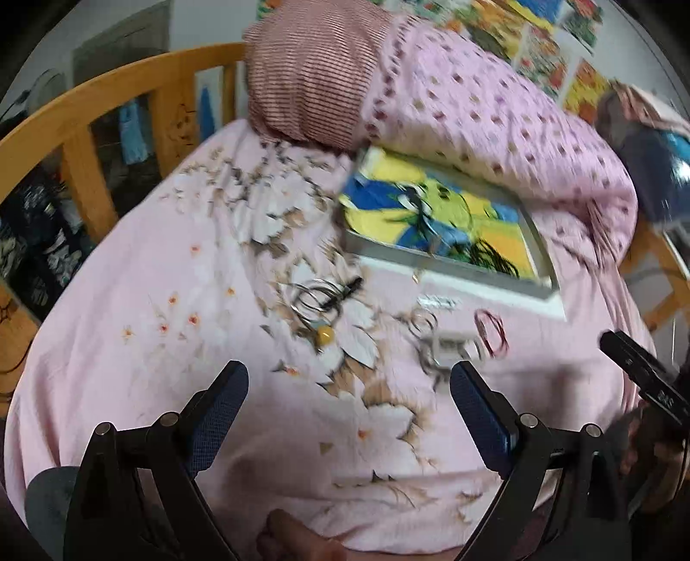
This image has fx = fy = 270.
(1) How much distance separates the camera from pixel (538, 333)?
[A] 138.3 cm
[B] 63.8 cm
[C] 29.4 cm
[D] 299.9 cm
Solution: C
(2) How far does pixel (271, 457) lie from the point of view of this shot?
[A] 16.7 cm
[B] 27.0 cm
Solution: A
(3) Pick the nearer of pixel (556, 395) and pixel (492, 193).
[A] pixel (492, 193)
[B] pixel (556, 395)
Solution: B
